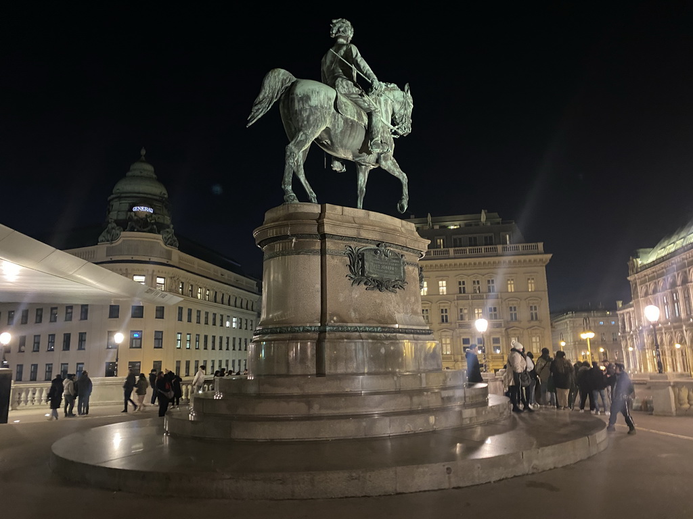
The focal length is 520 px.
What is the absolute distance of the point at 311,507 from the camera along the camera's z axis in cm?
547

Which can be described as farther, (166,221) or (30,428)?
(166,221)

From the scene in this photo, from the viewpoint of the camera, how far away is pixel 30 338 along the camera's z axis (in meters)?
59.2

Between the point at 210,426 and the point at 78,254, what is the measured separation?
196 feet

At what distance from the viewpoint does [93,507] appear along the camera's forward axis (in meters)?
5.54

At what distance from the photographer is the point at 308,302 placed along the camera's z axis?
990cm

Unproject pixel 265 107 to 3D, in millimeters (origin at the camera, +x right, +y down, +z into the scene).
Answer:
(-1695, -3199, 10906)

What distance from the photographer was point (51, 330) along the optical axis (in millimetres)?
58219

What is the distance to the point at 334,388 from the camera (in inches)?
345

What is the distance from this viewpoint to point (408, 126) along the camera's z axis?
12797mm

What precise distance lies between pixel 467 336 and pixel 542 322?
9236mm

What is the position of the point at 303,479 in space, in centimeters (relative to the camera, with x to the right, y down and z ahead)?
(-48, 244, 577)

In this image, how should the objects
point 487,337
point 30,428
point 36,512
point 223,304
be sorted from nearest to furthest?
point 36,512 < point 30,428 < point 487,337 < point 223,304

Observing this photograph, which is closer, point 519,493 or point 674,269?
point 519,493

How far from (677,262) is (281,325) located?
78021 mm

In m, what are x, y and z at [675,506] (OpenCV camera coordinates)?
(3.43, 2.59, 5.44)

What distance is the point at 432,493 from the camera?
19.2 feet

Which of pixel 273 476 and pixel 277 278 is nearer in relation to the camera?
pixel 273 476

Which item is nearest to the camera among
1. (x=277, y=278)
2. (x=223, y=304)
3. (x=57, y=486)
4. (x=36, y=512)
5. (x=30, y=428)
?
(x=36, y=512)

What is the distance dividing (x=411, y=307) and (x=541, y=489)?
547 centimetres

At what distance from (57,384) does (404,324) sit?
14028mm

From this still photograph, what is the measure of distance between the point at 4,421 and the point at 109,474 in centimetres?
1294

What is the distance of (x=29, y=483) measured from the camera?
6688mm
